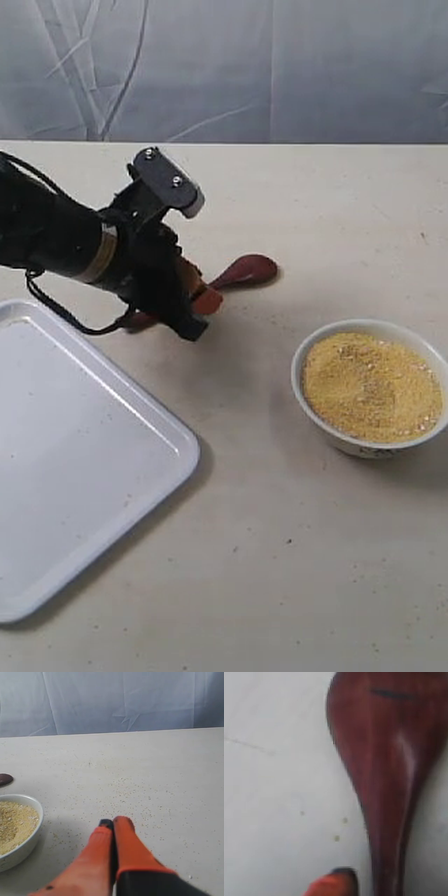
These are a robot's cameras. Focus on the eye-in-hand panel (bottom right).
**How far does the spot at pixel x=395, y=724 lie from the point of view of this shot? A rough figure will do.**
Around 5 in.

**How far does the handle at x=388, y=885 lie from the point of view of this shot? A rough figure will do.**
Around 5 in.

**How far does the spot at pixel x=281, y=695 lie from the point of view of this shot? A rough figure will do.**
Around 6 in.

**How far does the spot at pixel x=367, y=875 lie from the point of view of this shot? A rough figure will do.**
Around 5 in.

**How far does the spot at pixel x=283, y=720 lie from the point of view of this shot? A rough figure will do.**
Around 6 in.

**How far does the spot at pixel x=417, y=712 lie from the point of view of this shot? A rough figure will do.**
Around 6 in.

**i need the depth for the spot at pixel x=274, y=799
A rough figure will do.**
Close to 6 in.

